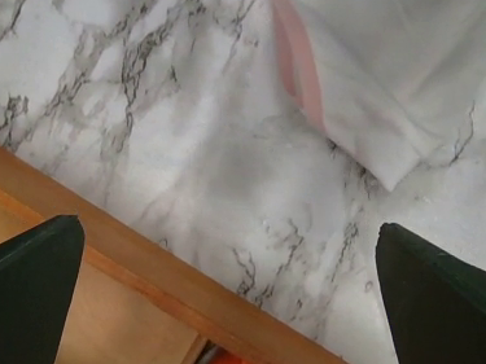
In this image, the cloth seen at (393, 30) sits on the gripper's right.
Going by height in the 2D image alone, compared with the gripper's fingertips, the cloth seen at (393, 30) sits higher.
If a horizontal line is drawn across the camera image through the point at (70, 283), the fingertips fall above it.
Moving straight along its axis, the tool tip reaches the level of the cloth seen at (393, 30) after 12.6 cm.
